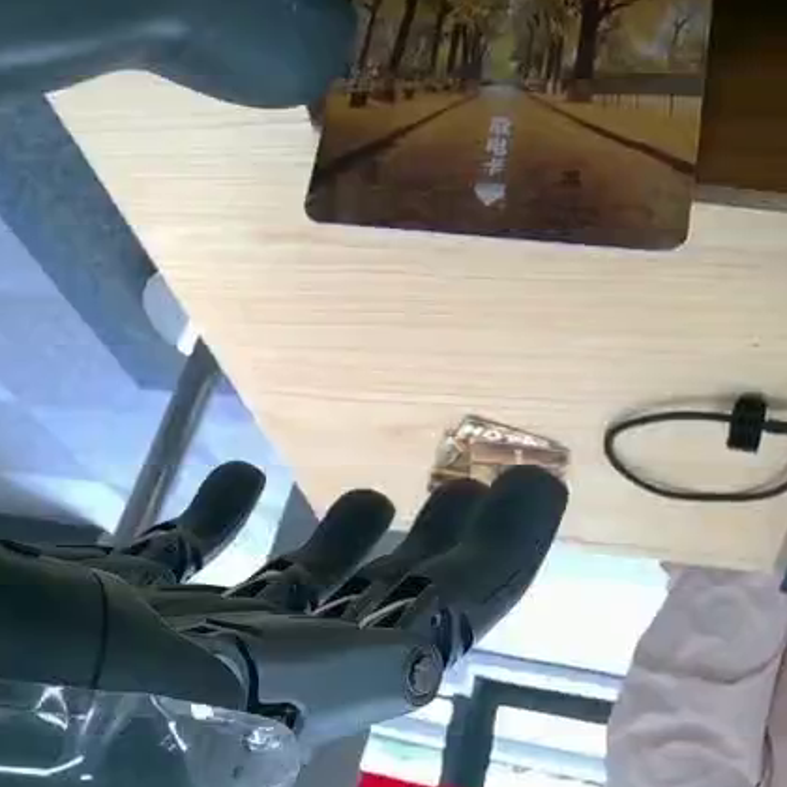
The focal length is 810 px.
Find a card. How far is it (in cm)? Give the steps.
Position in the image: (512, 100)
Opposite edges: (333, 85), (698, 103)
Size in the image = √((698 − 333)² + (103 − 85)²) = 365 px
True size ≈ 5.5 cm
Distance from the camera = focal length × true size ÷ size in the image = 810 × 5.5 ÷ 365 = 12.2 cm
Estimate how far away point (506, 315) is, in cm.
36.9
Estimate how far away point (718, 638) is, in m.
0.686
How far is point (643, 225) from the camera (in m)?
0.113
